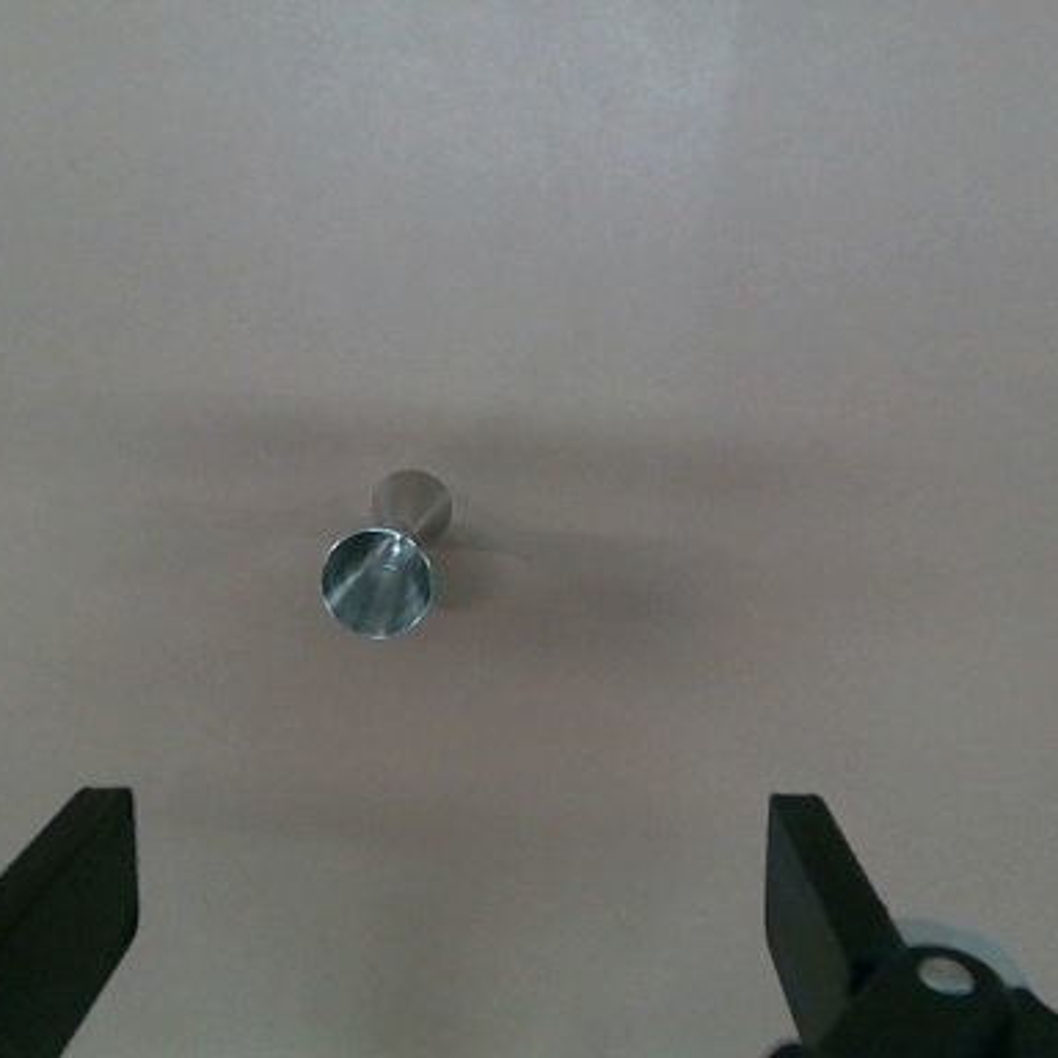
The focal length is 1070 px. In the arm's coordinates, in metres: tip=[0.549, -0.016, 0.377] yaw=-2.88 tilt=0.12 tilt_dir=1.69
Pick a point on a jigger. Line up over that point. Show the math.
Jigger: pixel (378, 577)
Going straight down, the gripper lands at: (518, 375)
Error right in the image ~ -0.056 m
Error up in the image ~ -0.062 m
Image right, in the arm's axes = (cos(yaw), sin(yaw)) = (cos(-2.88), sin(-2.88)) = (-0.966, -0.259)
Image up, in the arm's axes = (-sin(yaw), cos(yaw)) = (0.259, -0.966)
Move = error right * image right + error up * image up = -0.056 * (-0.966, -0.259) + (-0.062) * (0.259, -0.966) = (0.038, 0.074) m
New position = tip + move = (0.549, -0.016) + (0.038, 0.074) = (0.587, 0.058) m
Distance to move = sqrt(0.038**2 + 0.074**2) = 0.083 m
Lined up to begin with (within 0.02 m)? 0.083 >= 0.02, so no
